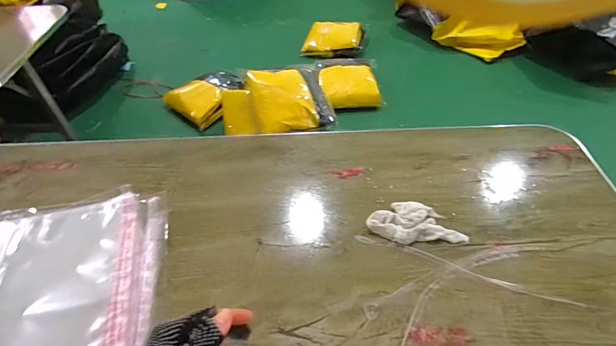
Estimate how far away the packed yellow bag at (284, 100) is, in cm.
125.6
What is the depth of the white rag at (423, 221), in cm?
53.7
